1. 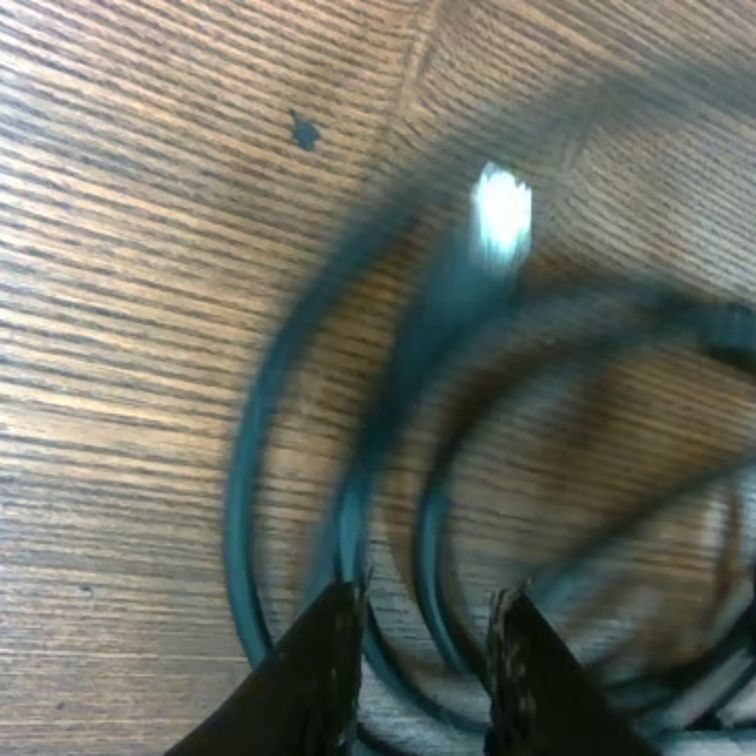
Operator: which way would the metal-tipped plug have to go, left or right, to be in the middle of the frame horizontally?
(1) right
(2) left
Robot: (2) left
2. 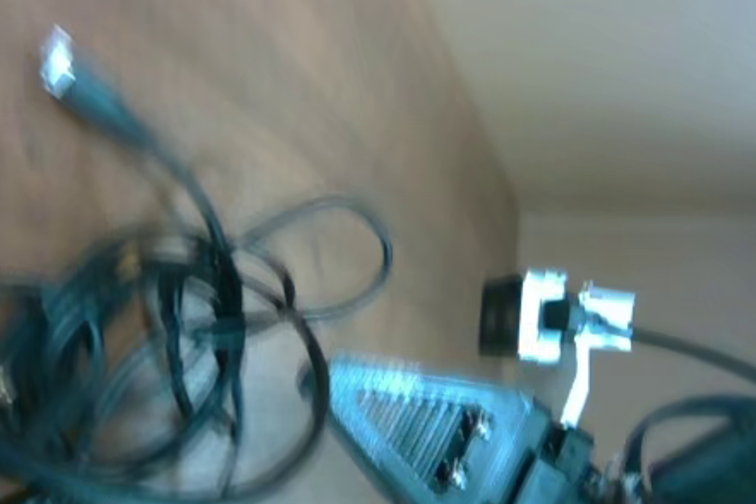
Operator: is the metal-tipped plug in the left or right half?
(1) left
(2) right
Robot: (1) left
